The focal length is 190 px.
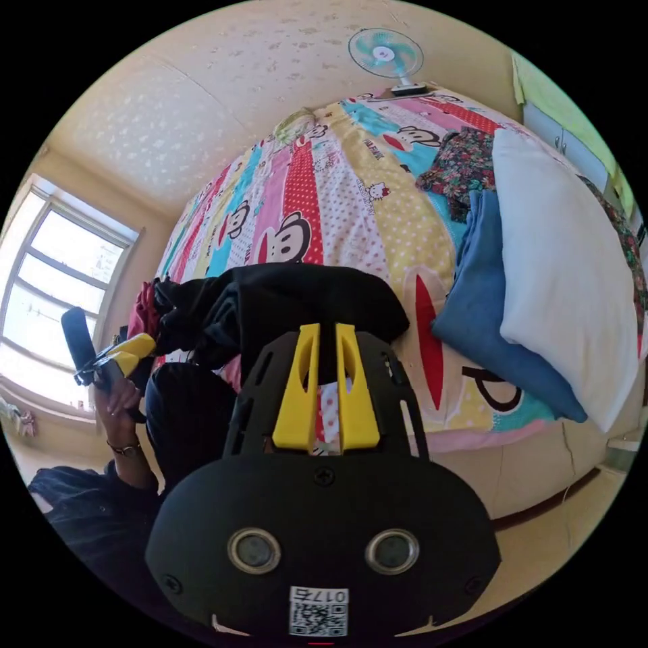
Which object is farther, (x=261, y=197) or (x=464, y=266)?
(x=261, y=197)

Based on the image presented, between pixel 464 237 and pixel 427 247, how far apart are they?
0.180ft

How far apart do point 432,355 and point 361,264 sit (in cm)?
15.7

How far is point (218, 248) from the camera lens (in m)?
0.520

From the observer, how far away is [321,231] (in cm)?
31.8

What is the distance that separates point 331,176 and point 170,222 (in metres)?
1.898

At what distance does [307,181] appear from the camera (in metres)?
0.393

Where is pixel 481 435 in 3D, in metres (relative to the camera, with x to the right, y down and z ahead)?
(0.171, 0.113, 0.143)

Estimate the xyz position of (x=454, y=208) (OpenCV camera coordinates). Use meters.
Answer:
(0.194, -0.182, 0.206)

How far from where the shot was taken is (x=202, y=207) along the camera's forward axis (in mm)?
825

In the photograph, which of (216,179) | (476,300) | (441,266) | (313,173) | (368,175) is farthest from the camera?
(216,179)

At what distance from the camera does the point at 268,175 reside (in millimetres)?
539

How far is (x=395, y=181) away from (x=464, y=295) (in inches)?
10.27

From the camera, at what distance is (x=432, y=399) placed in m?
0.178

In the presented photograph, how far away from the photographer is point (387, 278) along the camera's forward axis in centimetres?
23.8

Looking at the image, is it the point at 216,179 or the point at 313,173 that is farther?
the point at 216,179

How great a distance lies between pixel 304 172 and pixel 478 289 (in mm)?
519

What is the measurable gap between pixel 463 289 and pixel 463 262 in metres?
0.041

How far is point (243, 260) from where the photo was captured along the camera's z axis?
0.424m

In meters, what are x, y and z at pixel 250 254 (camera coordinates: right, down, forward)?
(-0.175, -0.182, 0.412)

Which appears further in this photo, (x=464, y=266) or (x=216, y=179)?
(x=216, y=179)

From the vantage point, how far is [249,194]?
0.552 metres

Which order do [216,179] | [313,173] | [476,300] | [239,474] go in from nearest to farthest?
[239,474] < [476,300] < [313,173] < [216,179]
